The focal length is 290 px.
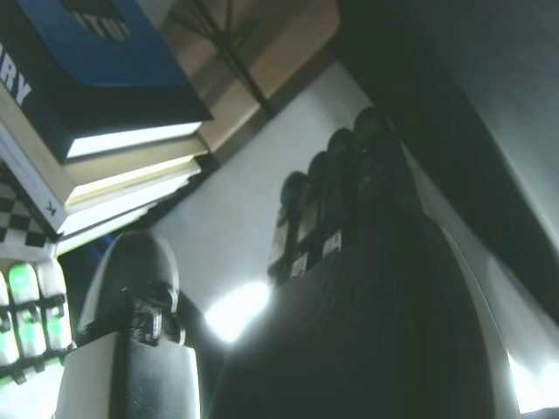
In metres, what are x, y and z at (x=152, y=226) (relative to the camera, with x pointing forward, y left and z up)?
(0.588, 0.300, -0.008)

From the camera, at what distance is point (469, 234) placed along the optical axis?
60.0 centimetres

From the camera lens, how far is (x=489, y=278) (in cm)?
62.2

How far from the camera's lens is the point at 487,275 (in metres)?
0.622

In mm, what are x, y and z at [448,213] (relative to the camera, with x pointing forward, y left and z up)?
(587, -304, 18)

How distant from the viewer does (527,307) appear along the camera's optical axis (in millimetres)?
606

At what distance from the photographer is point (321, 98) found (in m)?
0.405

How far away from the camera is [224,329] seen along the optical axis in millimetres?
618

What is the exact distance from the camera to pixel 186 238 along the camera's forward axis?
22.26 inches

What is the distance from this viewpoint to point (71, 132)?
0.632 ft

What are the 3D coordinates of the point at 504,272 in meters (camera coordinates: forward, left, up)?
(0.611, -0.438, -0.108)

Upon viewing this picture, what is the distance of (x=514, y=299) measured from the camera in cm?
61.3
